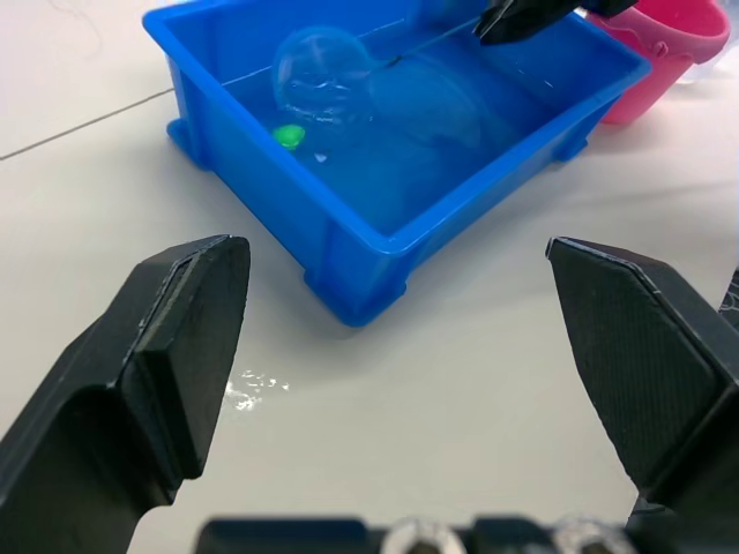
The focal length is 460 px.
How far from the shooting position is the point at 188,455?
0.219ft

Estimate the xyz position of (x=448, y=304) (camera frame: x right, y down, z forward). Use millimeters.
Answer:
(48, 16, 276)

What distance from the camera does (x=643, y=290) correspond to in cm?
6.7

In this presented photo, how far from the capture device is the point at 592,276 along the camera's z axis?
0.265ft

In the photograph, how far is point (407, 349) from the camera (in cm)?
25.4

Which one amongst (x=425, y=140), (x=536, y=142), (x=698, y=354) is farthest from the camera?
(x=425, y=140)

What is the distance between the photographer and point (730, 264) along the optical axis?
361 millimetres

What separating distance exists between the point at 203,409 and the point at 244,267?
0.035m

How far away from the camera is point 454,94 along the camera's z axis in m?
0.369

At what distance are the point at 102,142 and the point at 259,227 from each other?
0.401ft

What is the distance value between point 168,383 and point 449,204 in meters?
0.170

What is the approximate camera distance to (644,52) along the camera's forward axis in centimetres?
35.5

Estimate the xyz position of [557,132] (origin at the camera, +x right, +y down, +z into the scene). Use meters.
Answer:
(0.107, -0.082, 0.255)

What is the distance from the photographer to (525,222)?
0.329 meters

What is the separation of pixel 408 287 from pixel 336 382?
0.075 m

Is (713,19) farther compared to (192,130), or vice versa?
(713,19)

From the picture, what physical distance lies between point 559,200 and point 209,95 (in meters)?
0.264

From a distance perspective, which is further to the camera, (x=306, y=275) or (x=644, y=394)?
(x=306, y=275)

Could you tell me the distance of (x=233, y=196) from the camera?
28.4 cm

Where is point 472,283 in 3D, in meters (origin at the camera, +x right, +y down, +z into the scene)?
(0.066, 0.004, 0.289)

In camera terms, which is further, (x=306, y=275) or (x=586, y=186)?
(x=586, y=186)

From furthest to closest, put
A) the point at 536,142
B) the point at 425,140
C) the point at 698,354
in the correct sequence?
the point at 425,140 → the point at 536,142 → the point at 698,354

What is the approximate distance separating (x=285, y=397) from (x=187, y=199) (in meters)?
0.139
